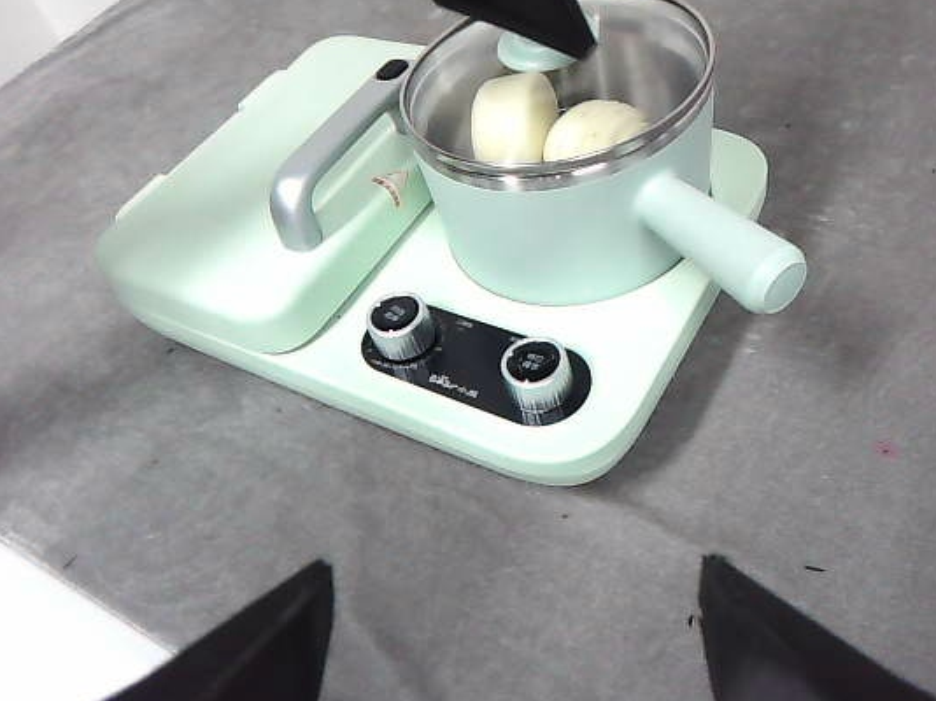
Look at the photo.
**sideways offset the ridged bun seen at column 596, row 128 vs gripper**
0.043 m to the right

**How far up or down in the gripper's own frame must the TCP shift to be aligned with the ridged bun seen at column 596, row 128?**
0.053 m up

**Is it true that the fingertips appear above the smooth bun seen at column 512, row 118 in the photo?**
no

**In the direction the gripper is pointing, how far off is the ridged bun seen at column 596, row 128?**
~0.320 m

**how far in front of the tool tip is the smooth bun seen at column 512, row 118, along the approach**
~0.343 m

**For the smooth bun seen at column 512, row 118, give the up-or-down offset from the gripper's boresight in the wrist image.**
0.057 m up

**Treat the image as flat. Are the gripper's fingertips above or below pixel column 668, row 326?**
below

